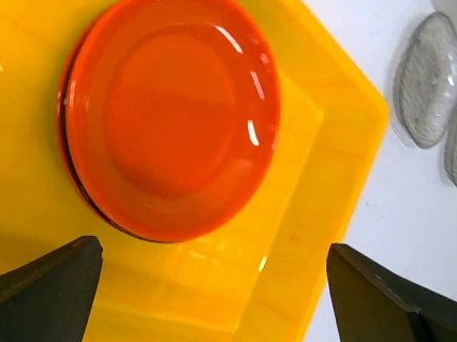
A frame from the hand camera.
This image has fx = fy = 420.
Suppose someone pokes the yellow plastic bin at pixel column 315, row 154 so it slides left in the picture; does it go toward the centre or away from the centre of the frame? toward the centre
Relative to the yellow plastic bin at pixel column 315, row 154, is the camera's pointing error a rightward one? no
